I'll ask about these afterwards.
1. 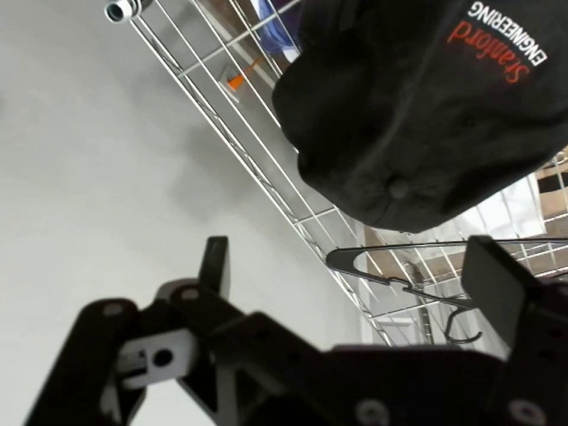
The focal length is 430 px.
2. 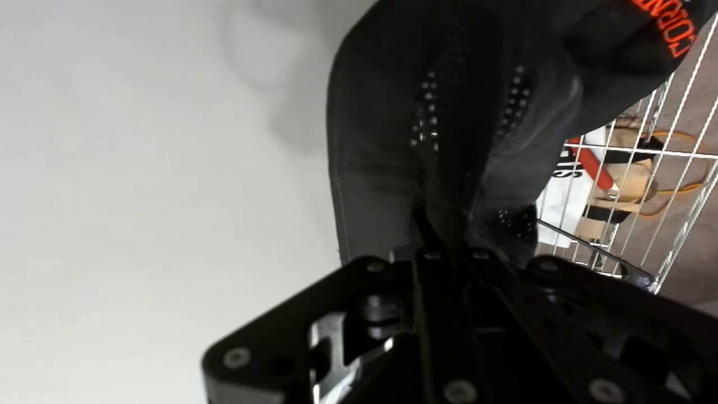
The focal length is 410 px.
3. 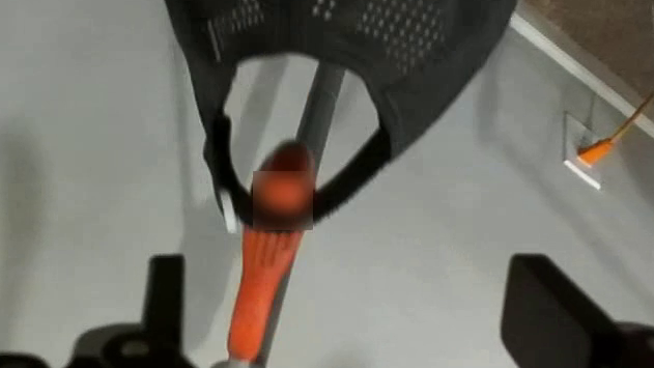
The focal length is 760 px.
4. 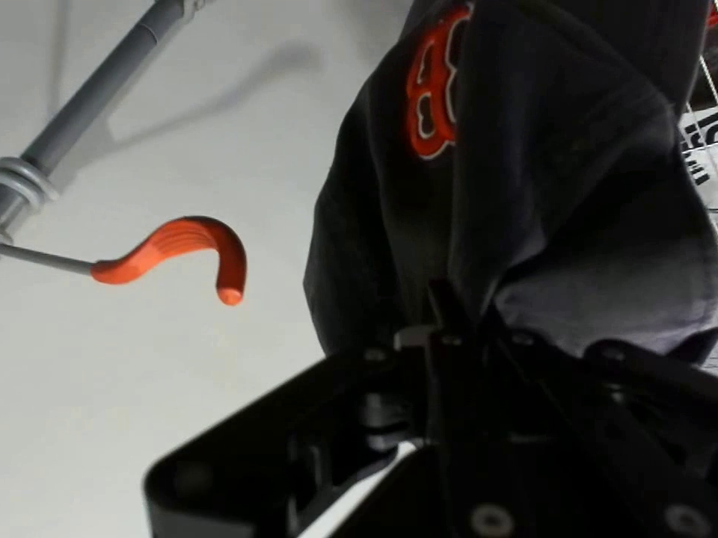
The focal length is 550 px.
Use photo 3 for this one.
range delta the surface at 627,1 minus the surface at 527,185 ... 7.6 in
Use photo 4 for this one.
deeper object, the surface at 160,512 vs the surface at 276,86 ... the surface at 276,86
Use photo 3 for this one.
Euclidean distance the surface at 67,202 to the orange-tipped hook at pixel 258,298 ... 16.9 in
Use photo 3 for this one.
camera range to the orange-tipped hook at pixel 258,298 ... 11.7 in
